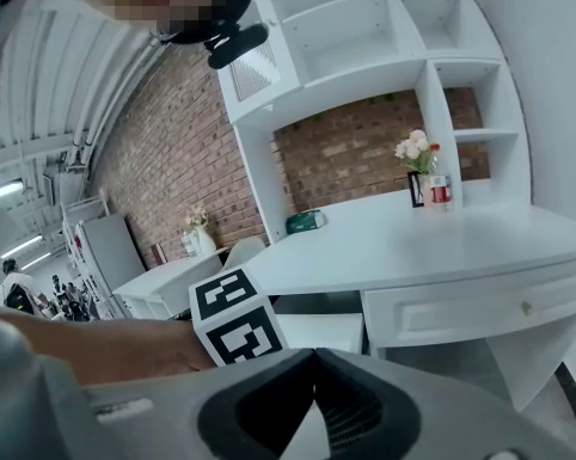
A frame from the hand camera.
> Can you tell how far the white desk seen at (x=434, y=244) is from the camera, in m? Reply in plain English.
In this image, the depth of the white desk seen at (x=434, y=244) is roughly 0.299 meters.
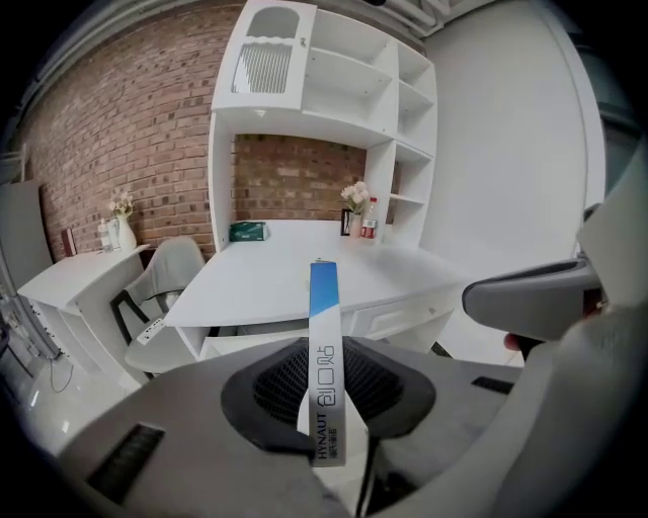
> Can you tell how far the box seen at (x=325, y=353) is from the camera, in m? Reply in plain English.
In this image, the depth of the box seen at (x=325, y=353) is roughly 0.090 meters.
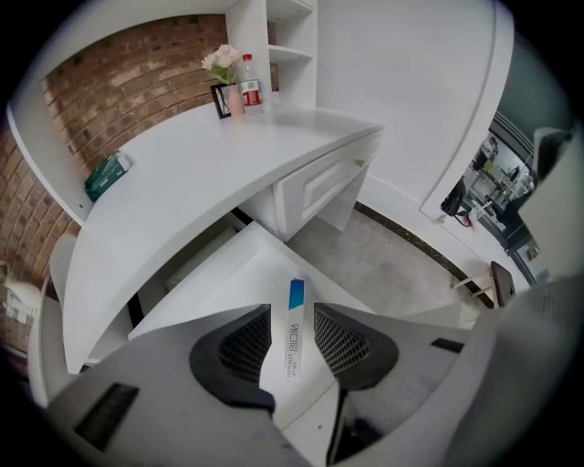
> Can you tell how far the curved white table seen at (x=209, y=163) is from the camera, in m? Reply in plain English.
In this image, the depth of the curved white table seen at (x=209, y=163) is roughly 0.170 meters.
